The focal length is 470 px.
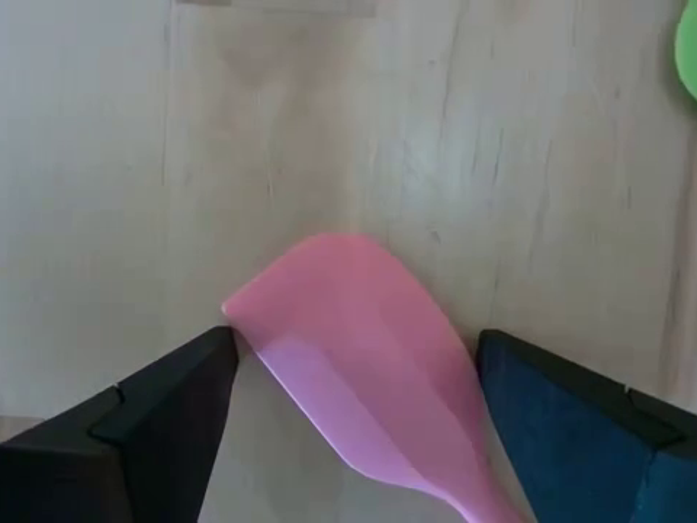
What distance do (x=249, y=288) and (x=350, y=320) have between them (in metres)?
0.022

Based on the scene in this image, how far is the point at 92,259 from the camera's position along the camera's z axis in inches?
3.61

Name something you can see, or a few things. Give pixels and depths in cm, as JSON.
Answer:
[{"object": "pink spatula blade", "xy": [362, 362], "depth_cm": 10.1}]

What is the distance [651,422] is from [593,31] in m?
0.075

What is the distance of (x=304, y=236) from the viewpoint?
9.6cm

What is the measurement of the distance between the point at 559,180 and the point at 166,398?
3.39 inches

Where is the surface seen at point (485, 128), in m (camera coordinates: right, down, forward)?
(0.027, -0.027, 0.097)

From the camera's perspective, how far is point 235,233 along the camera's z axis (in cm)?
9.4

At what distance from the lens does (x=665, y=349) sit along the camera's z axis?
0.108m

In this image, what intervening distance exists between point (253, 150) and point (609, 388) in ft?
0.247

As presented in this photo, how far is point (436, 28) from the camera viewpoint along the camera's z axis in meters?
0.093

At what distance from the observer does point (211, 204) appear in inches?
3.66

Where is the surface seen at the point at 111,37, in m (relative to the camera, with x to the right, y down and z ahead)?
(-0.046, -0.043, 0.087)

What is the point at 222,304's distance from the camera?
9.6 cm

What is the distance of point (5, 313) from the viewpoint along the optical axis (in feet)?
0.299
